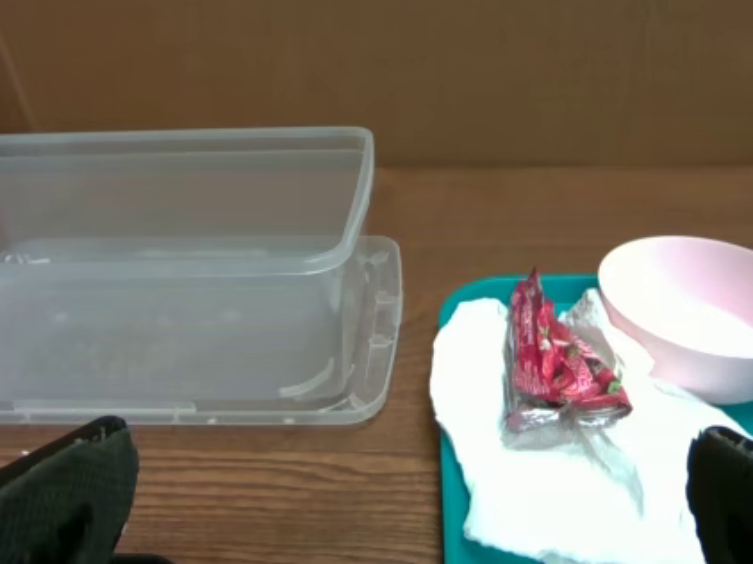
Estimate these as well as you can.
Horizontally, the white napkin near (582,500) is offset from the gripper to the right.
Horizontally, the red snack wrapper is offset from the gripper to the right.
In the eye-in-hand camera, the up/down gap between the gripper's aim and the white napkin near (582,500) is 14.2 cm down.
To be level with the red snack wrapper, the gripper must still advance 16.4 cm.
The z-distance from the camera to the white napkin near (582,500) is 25.5 cm.
